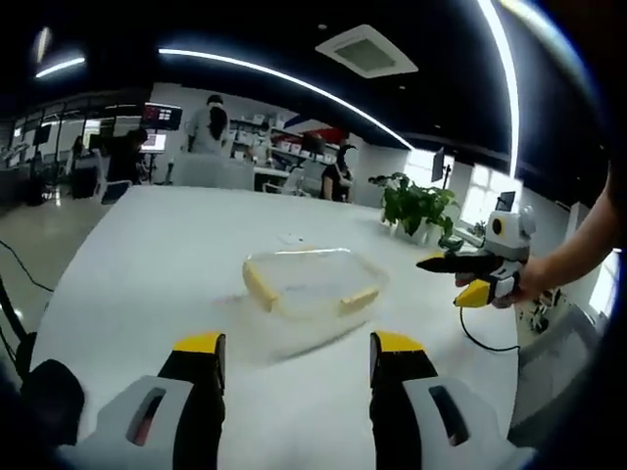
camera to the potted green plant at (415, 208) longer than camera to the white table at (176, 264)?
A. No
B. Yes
B
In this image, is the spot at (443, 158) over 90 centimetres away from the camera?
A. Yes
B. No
A
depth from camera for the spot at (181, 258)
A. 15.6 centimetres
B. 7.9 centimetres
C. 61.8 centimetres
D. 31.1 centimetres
D
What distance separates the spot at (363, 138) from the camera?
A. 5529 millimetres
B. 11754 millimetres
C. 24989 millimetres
A
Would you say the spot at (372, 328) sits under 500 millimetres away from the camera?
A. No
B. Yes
B
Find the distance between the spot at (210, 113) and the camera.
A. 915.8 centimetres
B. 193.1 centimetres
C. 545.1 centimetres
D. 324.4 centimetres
B
